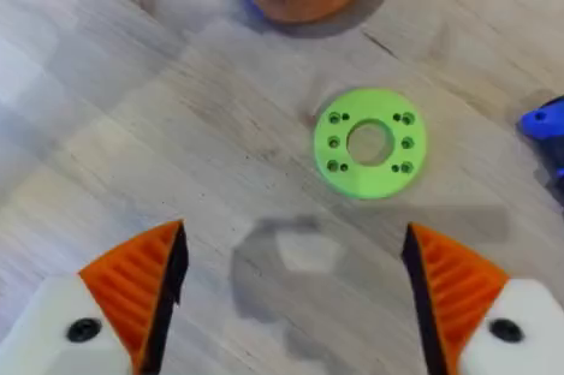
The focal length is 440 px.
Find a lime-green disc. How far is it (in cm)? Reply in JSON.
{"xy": [380, 107], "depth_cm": 34.8}
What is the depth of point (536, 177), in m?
0.357
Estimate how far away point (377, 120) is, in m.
0.352
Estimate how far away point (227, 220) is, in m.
0.376
